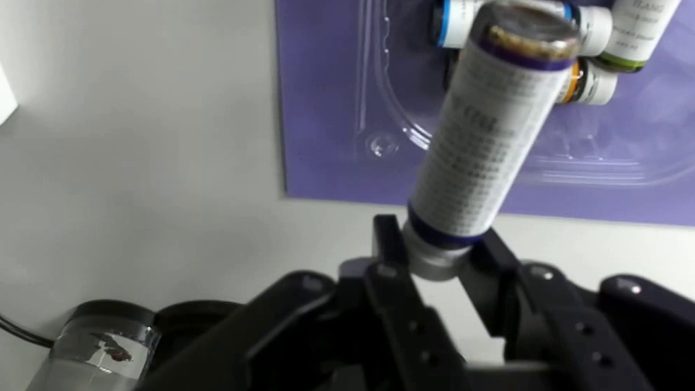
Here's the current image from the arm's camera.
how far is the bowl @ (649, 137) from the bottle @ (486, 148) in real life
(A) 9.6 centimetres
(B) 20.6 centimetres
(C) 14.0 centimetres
(B)
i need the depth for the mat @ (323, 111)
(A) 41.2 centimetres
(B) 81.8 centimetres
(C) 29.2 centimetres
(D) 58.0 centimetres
(C)
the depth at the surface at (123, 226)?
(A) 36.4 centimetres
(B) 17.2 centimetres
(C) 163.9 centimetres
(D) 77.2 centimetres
(A)
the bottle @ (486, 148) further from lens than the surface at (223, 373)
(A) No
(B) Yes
(B)
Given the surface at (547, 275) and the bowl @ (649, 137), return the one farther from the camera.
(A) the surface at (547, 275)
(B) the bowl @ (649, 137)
(B)
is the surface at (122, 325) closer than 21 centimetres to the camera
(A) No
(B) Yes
(A)
